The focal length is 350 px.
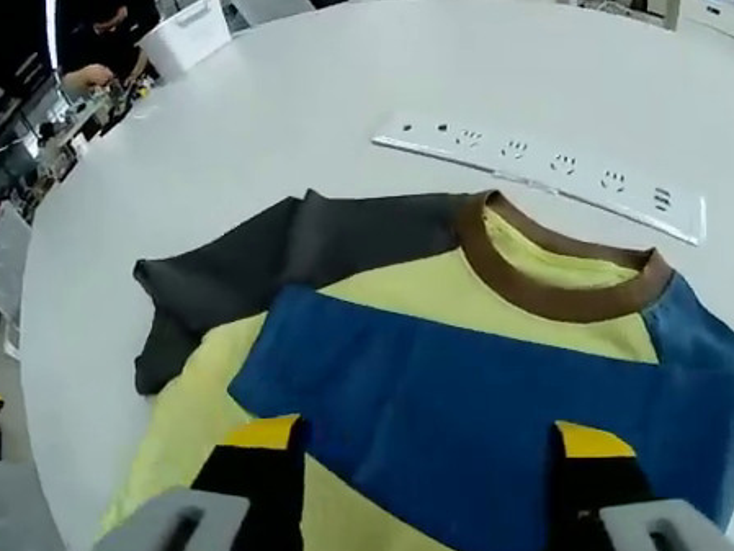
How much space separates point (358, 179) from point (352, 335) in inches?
5.67

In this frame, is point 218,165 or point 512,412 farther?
point 218,165

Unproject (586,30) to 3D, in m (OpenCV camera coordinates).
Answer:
(0.345, -0.412, 0.375)

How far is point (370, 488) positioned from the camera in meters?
0.148

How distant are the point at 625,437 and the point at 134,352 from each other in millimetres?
364

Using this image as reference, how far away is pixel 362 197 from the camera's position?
0.271m

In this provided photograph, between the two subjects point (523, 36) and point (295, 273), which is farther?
point (523, 36)

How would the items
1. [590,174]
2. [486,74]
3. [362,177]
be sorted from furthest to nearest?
[486,74] → [362,177] → [590,174]

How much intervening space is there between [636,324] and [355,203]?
213mm

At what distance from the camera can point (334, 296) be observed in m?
0.221

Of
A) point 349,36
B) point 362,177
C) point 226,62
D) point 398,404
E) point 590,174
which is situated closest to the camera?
point 398,404

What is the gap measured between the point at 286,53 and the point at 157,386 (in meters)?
0.672

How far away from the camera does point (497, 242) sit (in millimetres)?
201

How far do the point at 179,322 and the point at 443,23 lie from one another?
0.613 metres

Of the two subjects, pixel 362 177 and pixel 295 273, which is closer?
pixel 295 273

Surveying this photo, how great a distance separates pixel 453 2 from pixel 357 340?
0.774m

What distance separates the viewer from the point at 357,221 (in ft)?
0.825

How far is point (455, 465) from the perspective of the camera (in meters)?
0.143

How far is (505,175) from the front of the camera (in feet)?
0.785

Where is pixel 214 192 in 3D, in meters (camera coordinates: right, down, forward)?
(-0.172, -0.090, 0.350)

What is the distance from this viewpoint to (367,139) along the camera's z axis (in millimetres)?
315

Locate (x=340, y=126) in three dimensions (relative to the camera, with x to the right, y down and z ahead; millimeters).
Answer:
(-32, -158, 345)

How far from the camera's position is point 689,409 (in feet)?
0.359
